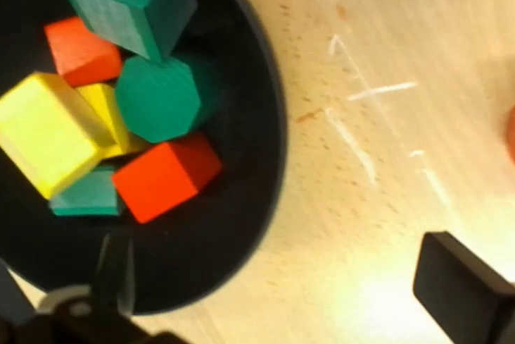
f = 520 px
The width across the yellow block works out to 4.1cm.
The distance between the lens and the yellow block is 21.1cm.
